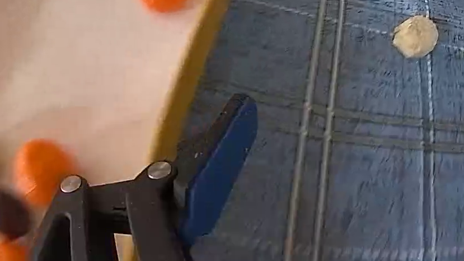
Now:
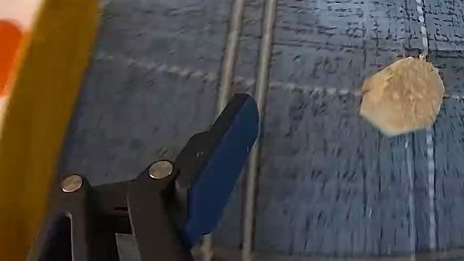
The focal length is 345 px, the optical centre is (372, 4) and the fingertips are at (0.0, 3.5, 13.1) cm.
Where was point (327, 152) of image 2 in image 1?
[375, 60]
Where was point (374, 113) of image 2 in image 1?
[401, 41]
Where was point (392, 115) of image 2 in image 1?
[411, 41]
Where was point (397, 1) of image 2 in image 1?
out of view
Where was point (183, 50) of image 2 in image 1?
[294, 0]
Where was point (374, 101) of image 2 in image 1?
[402, 34]
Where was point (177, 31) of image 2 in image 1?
out of view
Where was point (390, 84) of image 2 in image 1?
[410, 27]
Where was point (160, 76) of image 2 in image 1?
[281, 12]
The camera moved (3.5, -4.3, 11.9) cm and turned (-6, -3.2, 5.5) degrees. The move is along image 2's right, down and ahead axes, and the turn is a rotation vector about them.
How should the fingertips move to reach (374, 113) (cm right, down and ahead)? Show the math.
Match in image 1: (401, 41)
Lens distortion: small
With the camera's turn undone = (401, 41) rotated by (6, 3.2, -5.5) degrees = (422, 1)
Parallax in y = 1 - 113 = -112 px
Pixels from centre = 1 - 4 = -3 px
Depth = (focal length × move down - pixels from centre × move ahead) / parallax = (345 × (-4.3) - (-3) × 11.9) / (-112) = (-1483.5 - (-35.7)) / (-112) = -1447.8 / (-112) = 12.9 cm
Right of the camera ≈ 0.1 cm
Down from the camera ≈ 4.3 cm
From the fingertips = (right, down, depth) - fingertips = (0.1, 4.3, 12.9) - (0.0, 3.5, 13.1) = (0.1, 0.8, -0.2) cm
Would closing now pinch that exact spot? yes
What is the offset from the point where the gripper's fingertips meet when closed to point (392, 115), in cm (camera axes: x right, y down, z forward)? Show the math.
Match in image 1: (411, 41)
Lens distortion: small
With the camera's turn undone = (411, 41) rotated by (6, 3.2, -5.5) degrees = (432, 0)
Parallax in y = 0 - 115 = -115 px
Pixels from centre = 0 - 4 = -4 px
Depth = (focal length × move down - pixels from centre × move ahead) / parallax = (345 × (-4.3) - (-4) × 11.9) / (-115) = (-1483.5 - (-47.6)) / (-115) = -1435.9 / (-115) = 12.5 cm
Right of the camera ≈ 0.7 cm
Down from the camera ≈ 4.2 cm
From the fingertips = (right, down, depth) - fingertips = (0.7, 4.2, 12.5) - (0.0, 3.5, 13.1) = (0.7, 0.7, -0.6) cm
Would closing now pinch that exact spot? yes
